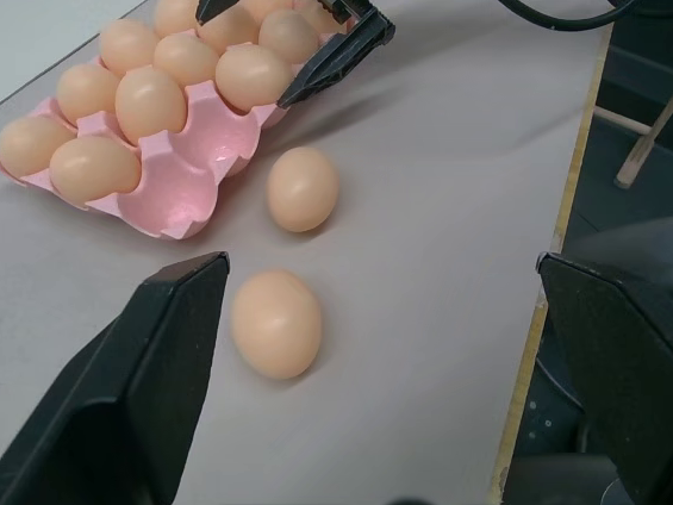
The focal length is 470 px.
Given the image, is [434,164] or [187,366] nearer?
[187,366]

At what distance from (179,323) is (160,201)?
0.20 meters

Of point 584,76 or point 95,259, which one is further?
point 584,76

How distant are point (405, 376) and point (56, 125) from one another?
0.761 feet

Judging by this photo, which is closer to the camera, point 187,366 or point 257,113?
point 187,366

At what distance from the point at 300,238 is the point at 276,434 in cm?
10.1

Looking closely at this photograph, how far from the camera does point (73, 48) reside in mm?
360

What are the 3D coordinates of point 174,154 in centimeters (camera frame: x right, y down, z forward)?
(-8.8, -5.3, 25.2)

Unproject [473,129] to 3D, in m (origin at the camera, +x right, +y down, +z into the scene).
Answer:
(0.088, -0.079, 0.298)

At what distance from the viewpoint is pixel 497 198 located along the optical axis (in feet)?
0.87

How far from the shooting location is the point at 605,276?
0.08 metres

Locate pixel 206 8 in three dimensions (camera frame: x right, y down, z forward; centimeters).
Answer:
(-7.4, -13.9, 26.2)

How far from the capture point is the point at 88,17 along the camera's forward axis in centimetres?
38.6

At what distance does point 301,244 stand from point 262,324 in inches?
2.70

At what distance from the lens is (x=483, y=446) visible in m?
0.19

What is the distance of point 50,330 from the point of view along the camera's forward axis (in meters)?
0.23

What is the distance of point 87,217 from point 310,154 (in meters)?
0.13

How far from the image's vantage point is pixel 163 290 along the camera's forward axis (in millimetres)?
75

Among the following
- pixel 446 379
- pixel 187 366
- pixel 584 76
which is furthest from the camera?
pixel 584 76

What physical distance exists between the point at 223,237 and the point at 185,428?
7.30 inches

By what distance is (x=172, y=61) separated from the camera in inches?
10.75

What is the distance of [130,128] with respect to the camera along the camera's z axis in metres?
0.26

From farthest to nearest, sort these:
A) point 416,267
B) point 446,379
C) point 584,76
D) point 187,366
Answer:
point 584,76 > point 416,267 > point 446,379 > point 187,366
